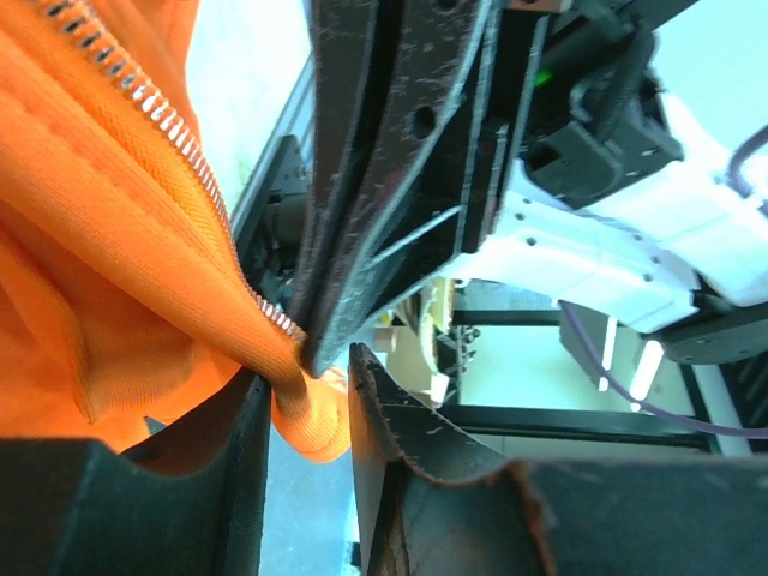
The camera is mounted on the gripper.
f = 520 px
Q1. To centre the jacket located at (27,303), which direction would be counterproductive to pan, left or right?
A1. right

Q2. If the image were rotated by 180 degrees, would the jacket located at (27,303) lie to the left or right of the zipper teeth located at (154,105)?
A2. right

